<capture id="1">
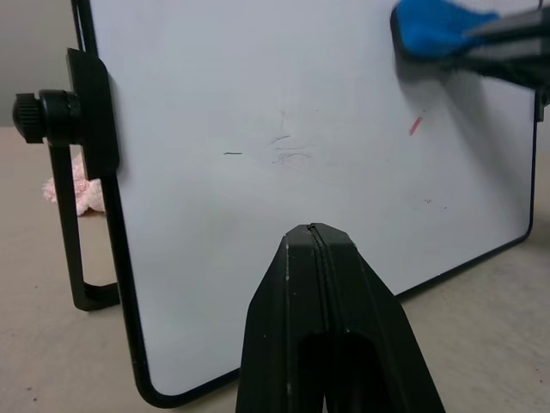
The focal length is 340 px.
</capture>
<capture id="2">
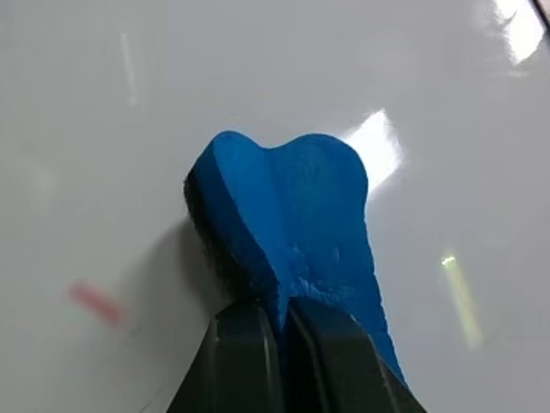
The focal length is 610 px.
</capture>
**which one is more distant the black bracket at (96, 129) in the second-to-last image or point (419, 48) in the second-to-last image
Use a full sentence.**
Of the black bracket at (96, 129) in the second-to-last image and point (419, 48) in the second-to-last image, the one with the larger depth is point (419, 48) in the second-to-last image.

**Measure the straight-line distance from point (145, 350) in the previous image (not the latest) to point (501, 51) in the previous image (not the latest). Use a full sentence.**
Point (145, 350) in the previous image (not the latest) and point (501, 51) in the previous image (not the latest) are 197 mm apart.

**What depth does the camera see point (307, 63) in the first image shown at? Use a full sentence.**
The image puts point (307, 63) in the first image shown at a depth of 136 mm.

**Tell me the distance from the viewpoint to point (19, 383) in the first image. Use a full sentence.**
Point (19, 383) in the first image appears at a camera distance of 141 mm.

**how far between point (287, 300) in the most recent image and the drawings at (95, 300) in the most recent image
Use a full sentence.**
From point (287, 300) in the most recent image to the drawings at (95, 300) in the most recent image it is 44 mm.

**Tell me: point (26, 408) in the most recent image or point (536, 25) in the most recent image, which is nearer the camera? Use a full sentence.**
From the camera's viewpoint, the closer of point (26, 408) in the most recent image and point (536, 25) in the most recent image is point (26, 408) in the most recent image.

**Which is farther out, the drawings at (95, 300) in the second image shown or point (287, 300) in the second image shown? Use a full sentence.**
Of the pair the drawings at (95, 300) in the second image shown and point (287, 300) in the second image shown, the one farther out is the drawings at (95, 300) in the second image shown.

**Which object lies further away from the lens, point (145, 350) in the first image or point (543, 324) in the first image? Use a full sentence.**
Between point (145, 350) in the first image and point (543, 324) in the first image, the greater distance from the camera belongs to point (543, 324) in the first image.

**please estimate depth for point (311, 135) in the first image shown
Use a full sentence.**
From the lens, point (311, 135) in the first image shown is about 143 mm away.

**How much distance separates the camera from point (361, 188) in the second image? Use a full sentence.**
Judging by eye, point (361, 188) in the second image is 120 mm from the camera.

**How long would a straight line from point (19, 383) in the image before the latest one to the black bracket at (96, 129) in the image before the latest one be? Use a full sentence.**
The estimated distance from the black bracket at (96, 129) in the image before the latest one to point (19, 383) in the image before the latest one is 119 mm.

